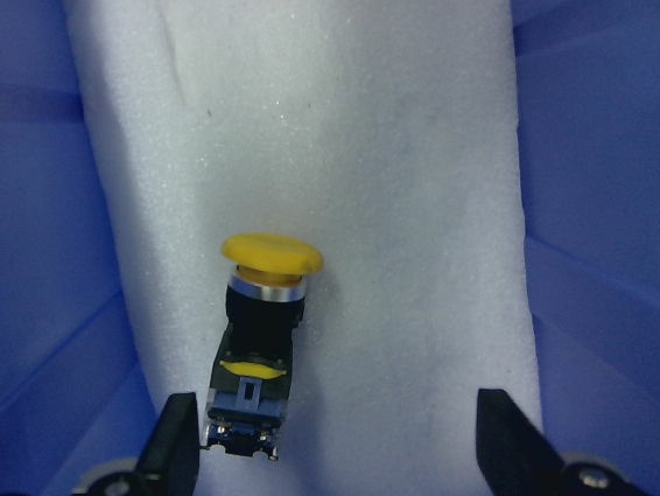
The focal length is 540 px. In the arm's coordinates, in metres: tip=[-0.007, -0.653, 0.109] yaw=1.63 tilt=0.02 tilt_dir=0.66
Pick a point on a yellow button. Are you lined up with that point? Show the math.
Yellow button: pixel (259, 339)
Where the gripper would land: (321, 333)
Gap right in the picture ~ -0.024 m
Gap up in the picture ~ 0.008 m
Picture right, in the arm's axes = (cos(yaw), sin(yaw)) = (cos(1.63), sin(1.63)) = (-0.059, 0.998)
Picture up, in the arm's axes = (-sin(yaw), cos(yaw)) = (-0.998, -0.059)
Move = gap right * picture right + gap up * picture up = -0.024 * (-0.059, 0.998) + 0.008 * (-0.998, -0.059) = (-0.007, -0.024) m
Goal = tip + move = (-0.007, -0.653) + (-0.007, -0.024) = (-0.014, -0.677) m
Length of the move = sqrt((-0.007)**2 + (-0.024)**2) = 0.025 m
Lined up (within 0.02 m)? 0.025 >= 0.02, so no
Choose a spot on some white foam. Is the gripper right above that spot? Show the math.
White foam: pixel (384, 112)
Where the gripper would land: (321, 333)
Gap right in the picture ~ 0.026 m
Gap up in the picture ~ 0.092 m
Picture right, in the arm's axes = (cos(yaw), sin(yaw)) = (cos(1.63), sin(1.63)) = (-0.059, 0.998)
Picture up, in the arm's axes = (-sin(yaw), cos(yaw)) = (-0.998, -0.059)
Move = gap right * picture right + gap up * picture up = 0.026 * (-0.059, 0.998) + 0.092 * (-0.998, -0.059) = (-0.093, 0.021) m
Goal = tip + move = (-0.007, -0.653) + (-0.093, 0.021) = (-0.100, -0.632) m
Length of the move = sqrt((-0.093)**2 + 0.021**2) = 0.095 m
Lined up (within 0.02 m)? 0.095 >= 0.02, so no
